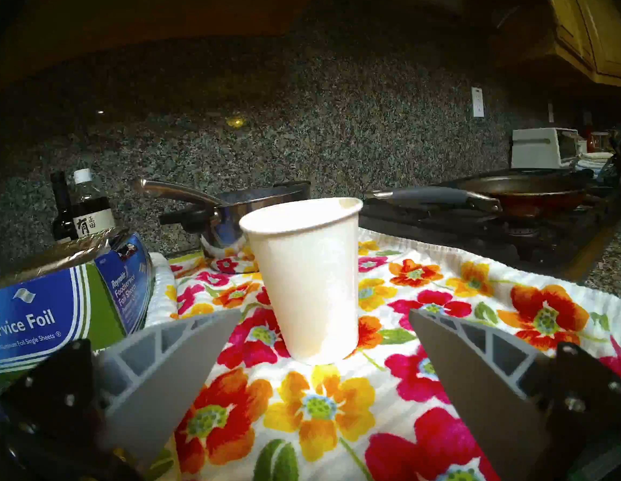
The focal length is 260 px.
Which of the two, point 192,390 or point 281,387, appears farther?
point 281,387

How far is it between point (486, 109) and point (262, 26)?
0.905 metres

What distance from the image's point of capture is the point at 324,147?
2.207 feet

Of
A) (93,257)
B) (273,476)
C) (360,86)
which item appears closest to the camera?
(273,476)

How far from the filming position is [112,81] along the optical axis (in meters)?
0.452

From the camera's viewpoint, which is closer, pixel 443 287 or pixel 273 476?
pixel 273 476

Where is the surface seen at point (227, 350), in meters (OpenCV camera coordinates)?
(-0.070, 0.092, 0.212)

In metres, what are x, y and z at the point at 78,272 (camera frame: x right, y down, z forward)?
(-0.201, 0.027, 0.201)

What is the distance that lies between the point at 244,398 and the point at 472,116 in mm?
1133

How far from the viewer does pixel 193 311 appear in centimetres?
28.1

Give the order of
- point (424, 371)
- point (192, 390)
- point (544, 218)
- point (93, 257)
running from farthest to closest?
point (544, 218), point (93, 257), point (424, 371), point (192, 390)

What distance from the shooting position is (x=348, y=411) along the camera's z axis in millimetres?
142

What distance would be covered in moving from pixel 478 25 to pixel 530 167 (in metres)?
0.619

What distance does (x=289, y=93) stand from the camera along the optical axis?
60.8cm

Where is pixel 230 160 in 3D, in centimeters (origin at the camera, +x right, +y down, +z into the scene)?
(-18.2, -18.0, 58.4)

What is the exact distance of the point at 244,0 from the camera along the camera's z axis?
414mm

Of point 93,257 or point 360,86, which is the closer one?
point 93,257

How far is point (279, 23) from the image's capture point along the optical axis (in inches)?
20.44

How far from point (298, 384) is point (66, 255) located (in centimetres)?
30.9

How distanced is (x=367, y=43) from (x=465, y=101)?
0.458 metres

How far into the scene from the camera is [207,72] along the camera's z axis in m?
0.526

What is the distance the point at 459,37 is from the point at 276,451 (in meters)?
1.217

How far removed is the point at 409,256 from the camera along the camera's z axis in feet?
1.105
